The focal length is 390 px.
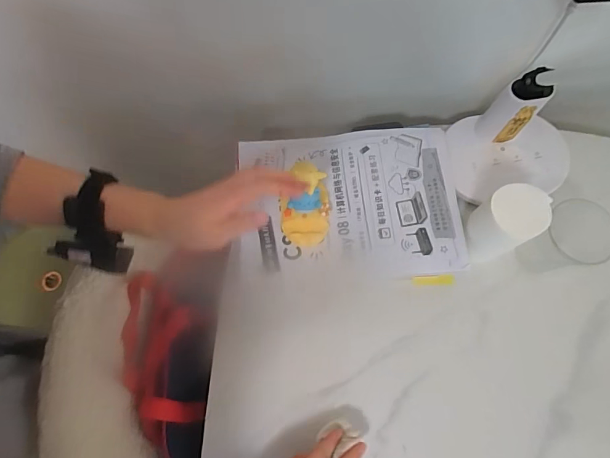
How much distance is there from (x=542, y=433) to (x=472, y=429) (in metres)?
0.09

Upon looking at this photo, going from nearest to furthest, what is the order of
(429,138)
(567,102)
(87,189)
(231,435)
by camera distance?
(87,189), (231,435), (429,138), (567,102)

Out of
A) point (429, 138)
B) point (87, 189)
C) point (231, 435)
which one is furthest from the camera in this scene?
point (429, 138)

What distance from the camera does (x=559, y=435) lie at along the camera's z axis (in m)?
0.50

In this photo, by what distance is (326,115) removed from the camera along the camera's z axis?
662 mm

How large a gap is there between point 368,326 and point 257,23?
425 millimetres

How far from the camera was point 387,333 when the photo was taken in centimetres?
52.5

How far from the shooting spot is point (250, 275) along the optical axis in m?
0.52

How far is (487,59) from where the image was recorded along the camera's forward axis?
546mm

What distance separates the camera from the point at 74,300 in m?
0.46

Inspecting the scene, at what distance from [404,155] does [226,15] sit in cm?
30.0

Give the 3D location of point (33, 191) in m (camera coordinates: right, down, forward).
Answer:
(-0.257, -0.036, 0.367)

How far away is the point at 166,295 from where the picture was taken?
51.9 centimetres

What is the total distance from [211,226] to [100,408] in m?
0.27

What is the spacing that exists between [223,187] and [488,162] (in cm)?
41.0

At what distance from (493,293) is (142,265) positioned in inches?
19.12

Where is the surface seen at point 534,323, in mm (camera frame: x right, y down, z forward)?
(318, 131, 537)

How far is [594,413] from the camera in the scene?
1.677ft

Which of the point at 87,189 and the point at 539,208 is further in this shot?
the point at 539,208

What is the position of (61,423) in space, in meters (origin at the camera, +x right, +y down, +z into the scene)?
(-0.265, 0.212, 0.423)

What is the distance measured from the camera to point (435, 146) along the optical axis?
55.5 centimetres

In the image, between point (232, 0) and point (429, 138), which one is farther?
point (429, 138)

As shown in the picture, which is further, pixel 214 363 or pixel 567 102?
pixel 567 102
